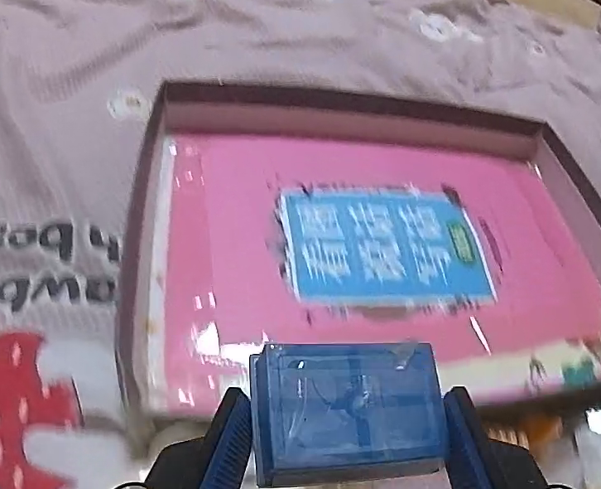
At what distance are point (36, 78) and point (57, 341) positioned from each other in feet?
0.748

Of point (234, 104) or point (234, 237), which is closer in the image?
point (234, 237)

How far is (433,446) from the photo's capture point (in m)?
0.097

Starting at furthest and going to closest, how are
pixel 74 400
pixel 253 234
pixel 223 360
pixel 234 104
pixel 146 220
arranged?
1. pixel 234 104
2. pixel 253 234
3. pixel 146 220
4. pixel 223 360
5. pixel 74 400

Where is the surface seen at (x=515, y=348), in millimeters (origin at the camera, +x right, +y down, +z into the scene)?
(122, 58, 268)

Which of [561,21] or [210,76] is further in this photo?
[561,21]

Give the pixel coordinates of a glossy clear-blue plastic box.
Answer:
[346,415]

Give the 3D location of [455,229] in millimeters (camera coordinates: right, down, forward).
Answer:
(100, -10, 318)

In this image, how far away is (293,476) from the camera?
95mm

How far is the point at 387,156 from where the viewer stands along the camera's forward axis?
0.364 meters

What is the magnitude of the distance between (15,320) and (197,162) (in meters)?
0.153

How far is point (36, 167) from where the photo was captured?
0.936 feet

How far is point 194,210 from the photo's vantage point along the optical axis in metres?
0.298

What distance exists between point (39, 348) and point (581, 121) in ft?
1.636

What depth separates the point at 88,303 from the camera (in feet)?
0.797

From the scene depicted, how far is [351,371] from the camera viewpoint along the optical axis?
106 mm

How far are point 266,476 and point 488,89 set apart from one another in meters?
0.452

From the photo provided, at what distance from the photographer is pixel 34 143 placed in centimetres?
29.9
